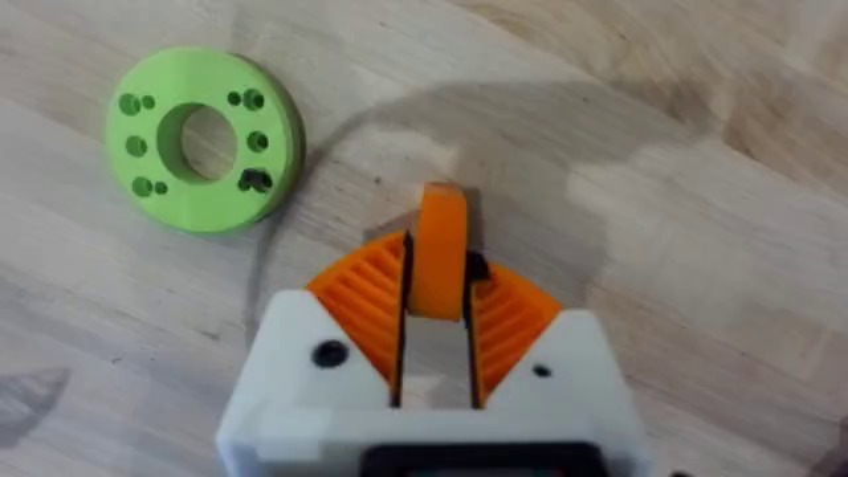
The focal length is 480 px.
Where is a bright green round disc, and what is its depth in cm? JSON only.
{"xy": [190, 78], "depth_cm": 22.2}
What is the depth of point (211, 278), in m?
0.261
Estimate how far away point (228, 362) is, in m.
0.270
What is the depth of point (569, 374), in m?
0.135
